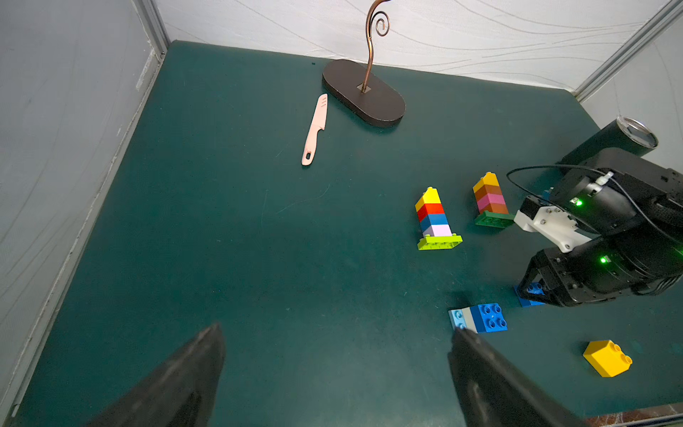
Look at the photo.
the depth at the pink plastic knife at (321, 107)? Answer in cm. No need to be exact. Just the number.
52
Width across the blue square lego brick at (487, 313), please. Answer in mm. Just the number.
37
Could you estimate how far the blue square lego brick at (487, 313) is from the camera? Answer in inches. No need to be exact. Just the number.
13
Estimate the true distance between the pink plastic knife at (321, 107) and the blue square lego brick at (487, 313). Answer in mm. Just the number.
454
